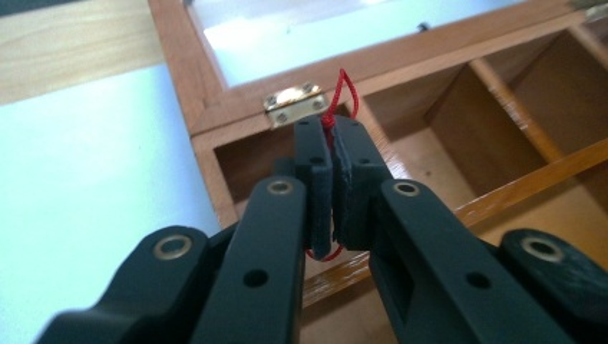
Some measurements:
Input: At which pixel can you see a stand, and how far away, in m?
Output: I don't see the stand anywhere in the frame.
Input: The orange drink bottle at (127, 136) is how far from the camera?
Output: I can't see the orange drink bottle here.
